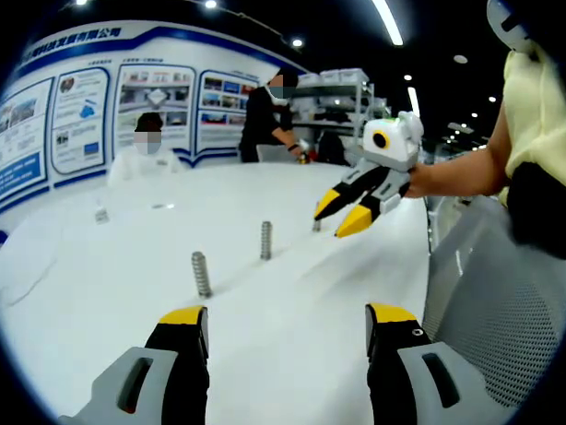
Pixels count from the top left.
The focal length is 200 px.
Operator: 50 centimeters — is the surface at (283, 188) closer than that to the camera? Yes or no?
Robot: no
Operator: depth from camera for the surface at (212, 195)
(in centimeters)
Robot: approx. 57.1 centimeters
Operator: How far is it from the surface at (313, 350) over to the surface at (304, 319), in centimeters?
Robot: approx. 4.1 centimeters
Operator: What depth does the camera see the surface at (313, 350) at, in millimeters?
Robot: approx. 147 millimeters
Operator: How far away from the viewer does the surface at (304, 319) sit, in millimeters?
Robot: approx. 184 millimeters
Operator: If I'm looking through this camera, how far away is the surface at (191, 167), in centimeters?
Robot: approx. 215.8 centimeters
